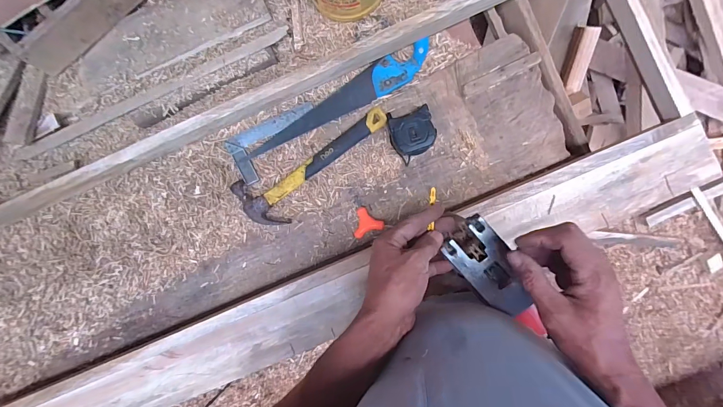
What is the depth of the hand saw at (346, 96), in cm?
67.7
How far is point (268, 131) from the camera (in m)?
0.660
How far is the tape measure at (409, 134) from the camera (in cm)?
64.4
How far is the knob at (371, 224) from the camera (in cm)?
65.1
